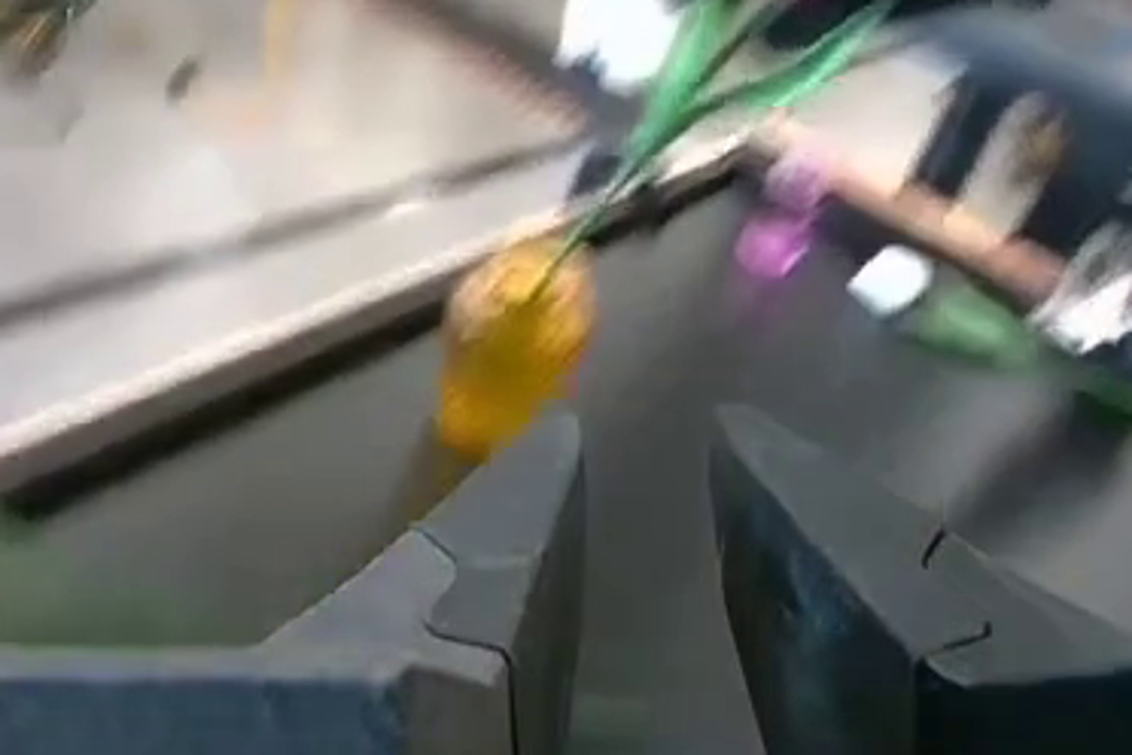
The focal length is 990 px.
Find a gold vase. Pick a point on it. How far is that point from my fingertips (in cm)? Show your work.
Where the fingertips would meet: at (653, 446), depth ≈ 11.0 cm
Gold vase: at (515, 321), depth ≈ 47.2 cm
Ahead = object depth − fingertip depth = 47.2 − 11.0 = 36.2 cm
Right of the fingertips ≈ -3.2 cm
Down from the fingertips ≈ 0.3 cm
Distance = √(ahead² + right² + down²) = √(36.2² + (-3.2)² + 0.3²) = 36.3 cm
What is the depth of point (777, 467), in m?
0.087
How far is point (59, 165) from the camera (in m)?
2.155
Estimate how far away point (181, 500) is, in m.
0.436
